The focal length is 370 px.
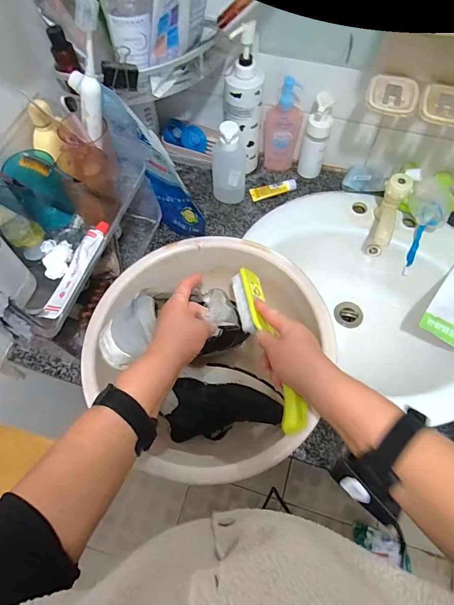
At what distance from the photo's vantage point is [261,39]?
62.4cm

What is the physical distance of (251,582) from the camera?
196mm

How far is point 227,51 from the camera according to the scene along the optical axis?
2.113 ft

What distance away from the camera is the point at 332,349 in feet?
1.59

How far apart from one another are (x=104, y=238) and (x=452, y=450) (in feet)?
1.60

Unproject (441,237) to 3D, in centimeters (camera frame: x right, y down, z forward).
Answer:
(41.0, -12.5, 71.2)

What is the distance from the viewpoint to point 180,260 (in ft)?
1.90

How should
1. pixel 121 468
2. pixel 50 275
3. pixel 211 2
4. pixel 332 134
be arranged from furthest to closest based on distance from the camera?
pixel 332 134, pixel 211 2, pixel 50 275, pixel 121 468

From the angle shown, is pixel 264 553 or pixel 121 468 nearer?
pixel 264 553

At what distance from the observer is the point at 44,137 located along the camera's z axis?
53.3cm

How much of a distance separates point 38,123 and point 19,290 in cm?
23.5

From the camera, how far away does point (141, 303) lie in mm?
468

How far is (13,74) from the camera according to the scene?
48.4cm

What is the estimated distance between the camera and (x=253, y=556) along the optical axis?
0.21 metres

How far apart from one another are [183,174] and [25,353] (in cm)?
47.0

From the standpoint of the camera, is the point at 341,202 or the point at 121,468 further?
the point at 341,202

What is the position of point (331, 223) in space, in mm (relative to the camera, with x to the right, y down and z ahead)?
(211, -160, 750)

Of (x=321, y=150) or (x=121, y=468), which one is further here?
(x=321, y=150)

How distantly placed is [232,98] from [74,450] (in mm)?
603

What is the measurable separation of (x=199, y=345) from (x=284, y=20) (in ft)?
1.79

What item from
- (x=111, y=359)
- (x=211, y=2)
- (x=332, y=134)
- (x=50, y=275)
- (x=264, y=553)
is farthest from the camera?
(x=332, y=134)

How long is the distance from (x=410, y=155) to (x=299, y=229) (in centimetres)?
25.4

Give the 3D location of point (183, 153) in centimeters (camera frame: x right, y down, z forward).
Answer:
(-9.3, -31.9, 79.6)
